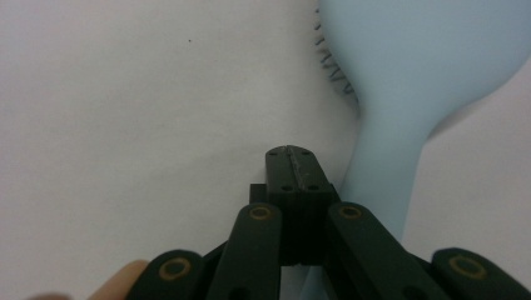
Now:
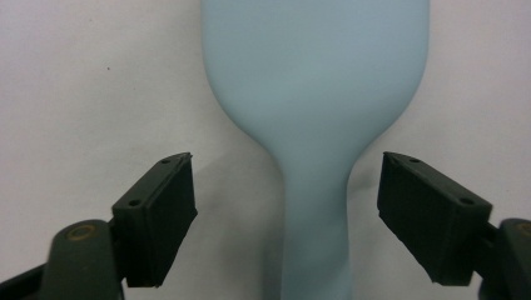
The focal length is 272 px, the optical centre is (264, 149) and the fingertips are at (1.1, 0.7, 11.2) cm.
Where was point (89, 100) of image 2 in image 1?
[169, 72]
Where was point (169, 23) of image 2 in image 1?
out of view
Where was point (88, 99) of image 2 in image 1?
[167, 70]
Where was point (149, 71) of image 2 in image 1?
[231, 44]
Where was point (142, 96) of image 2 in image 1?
[223, 68]
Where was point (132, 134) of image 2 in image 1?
[212, 106]
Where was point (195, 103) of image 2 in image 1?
[278, 75]
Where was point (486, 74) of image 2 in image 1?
out of view
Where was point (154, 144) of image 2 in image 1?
[235, 116]
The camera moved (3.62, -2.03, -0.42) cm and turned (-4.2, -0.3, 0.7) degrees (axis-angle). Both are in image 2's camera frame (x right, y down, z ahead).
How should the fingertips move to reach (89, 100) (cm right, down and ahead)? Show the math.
Same point in image 1: (169, 72)
Lens distortion: small
With the camera's turn undone = (169, 72) rotated by (4.2, 0.3, -0.7) degrees = (167, 51)
Shift in x = 167 - 89 = 78 px
Pixels from centre = 167 - 264 = -97 px
Depth = (focal length · move right - pixels from centre · move ahead) / shift = (272 · 3.62 - (-97) · (-0.42)) / 78 = (984.64 - 40.74) / 78 = 943.9 / 78 = 12.1 cm
Right of the camera = (x - centre x) · depth / focal length = (89 - 264) · 12.1 / 272 = -7.8 cm
Down from the camera = (y - centre y) · depth / focal length = (100 - 149) · 12.1 / 272 = -2.2 cm
From the fingertips = (right, down, depth) - fingertips = (-7.8, -2.2, 12.1) - (1.1, 0.7, 11.2) = (-8.9, -2.9, 0.9) cm
Between the fingers? no
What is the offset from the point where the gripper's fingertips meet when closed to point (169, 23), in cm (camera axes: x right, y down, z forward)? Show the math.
Same point in image 1: out of view, so can't triangulate
Estimated depth ≈ 12.1 cm
Right of the camera = (x - centre x) · depth / focal length = (169 - 264) · 12.1 / 272 = -4.2 cm
Down from the camera = (y - centre y) · depth / focal length = (23 - 149) · 12.1 / 272 = -5.6 cm
From the fingertips = (right, down, depth) - fingertips = (-4.2, -5.6, 12.1) - (1.1, 0.7, 11.2) = (-5.3, -6.3, 0.9) cm
Between the fingers? no
